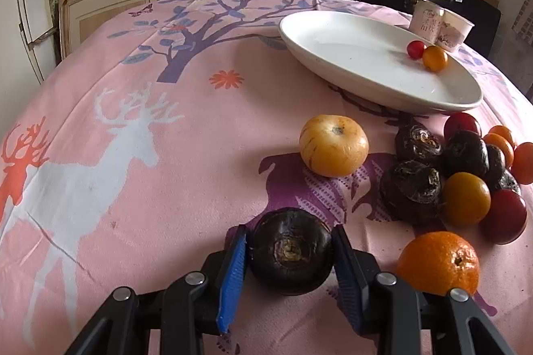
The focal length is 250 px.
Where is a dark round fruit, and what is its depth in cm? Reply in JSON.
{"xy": [289, 254], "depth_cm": 10.3}
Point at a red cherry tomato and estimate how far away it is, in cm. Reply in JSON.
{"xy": [462, 120], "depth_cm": 17.8}
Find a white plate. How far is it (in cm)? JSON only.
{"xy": [359, 55], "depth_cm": 28.0}
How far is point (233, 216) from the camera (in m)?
0.14
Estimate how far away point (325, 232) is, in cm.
11.1
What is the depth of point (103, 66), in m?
0.22
